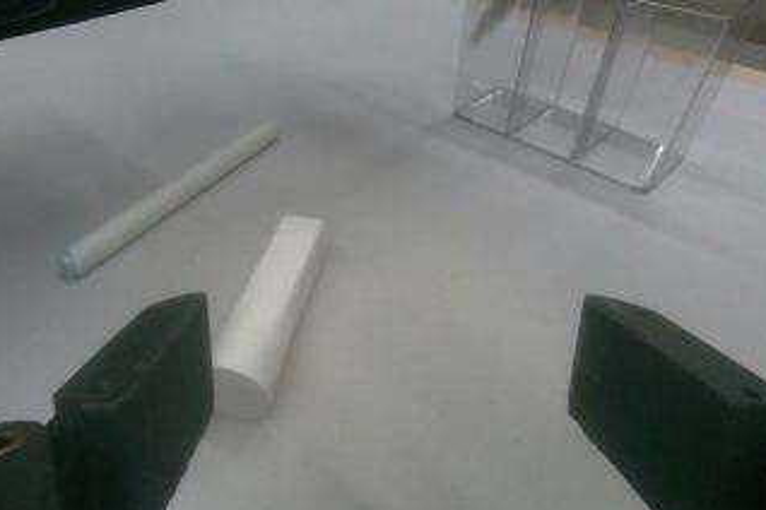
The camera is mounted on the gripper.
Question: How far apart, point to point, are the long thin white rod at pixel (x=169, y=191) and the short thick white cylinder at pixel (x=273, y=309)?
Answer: 10.9 centimeters

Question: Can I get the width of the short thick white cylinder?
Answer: 2.3 centimeters

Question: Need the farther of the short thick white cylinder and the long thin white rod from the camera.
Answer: the long thin white rod

